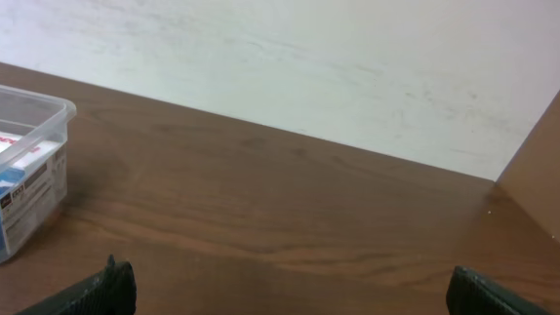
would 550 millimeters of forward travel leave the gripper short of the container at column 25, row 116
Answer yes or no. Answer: no
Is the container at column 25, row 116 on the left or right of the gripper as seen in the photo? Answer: left
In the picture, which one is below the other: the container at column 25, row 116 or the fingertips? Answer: the fingertips
